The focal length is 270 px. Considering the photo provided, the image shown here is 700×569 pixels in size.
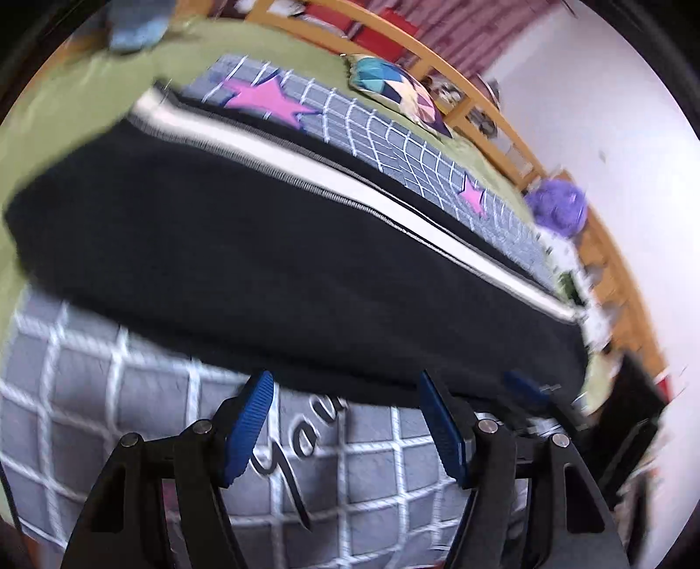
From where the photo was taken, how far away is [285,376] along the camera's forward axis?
14.3 centimetres

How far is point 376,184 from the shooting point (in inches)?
10.34

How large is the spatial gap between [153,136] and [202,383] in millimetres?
187

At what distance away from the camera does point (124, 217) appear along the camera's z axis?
11.5 cm

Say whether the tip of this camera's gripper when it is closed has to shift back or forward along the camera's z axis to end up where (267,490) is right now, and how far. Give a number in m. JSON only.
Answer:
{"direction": "back", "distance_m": 0.021}

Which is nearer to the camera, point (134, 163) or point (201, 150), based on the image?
point (134, 163)

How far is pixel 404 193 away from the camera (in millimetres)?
290

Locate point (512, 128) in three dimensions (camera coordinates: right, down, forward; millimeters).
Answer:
(801, -844, 912)

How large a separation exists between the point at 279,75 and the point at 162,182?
1.158ft

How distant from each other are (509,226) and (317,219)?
0.625 metres

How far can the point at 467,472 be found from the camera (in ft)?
0.202

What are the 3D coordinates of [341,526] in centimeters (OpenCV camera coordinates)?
(-0.3, 12.8, 11.7)

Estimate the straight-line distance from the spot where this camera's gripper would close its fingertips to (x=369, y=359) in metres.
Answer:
0.046

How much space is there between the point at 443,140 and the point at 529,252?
0.465 meters

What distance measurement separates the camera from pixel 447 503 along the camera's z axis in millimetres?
157

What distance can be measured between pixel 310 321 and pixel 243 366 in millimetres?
48

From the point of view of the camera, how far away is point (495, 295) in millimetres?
331

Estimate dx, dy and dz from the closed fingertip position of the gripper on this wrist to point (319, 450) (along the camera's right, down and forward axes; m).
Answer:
(-0.014, 0.047, 0.004)

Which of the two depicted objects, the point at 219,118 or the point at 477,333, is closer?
the point at 219,118

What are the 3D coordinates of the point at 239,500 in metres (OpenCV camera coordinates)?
(-0.053, 0.097, 0.099)

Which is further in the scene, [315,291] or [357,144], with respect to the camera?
[357,144]

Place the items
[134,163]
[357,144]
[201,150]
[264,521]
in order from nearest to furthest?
[264,521] < [134,163] < [201,150] < [357,144]

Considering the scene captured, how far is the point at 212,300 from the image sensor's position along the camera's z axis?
13.2 cm

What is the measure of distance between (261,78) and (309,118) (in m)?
0.129

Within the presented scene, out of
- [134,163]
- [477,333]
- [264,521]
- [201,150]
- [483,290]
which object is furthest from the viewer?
[483,290]

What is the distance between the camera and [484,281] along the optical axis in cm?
32.2

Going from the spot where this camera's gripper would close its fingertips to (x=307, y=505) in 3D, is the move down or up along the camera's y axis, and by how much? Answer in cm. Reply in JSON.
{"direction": "down", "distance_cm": 7.4}
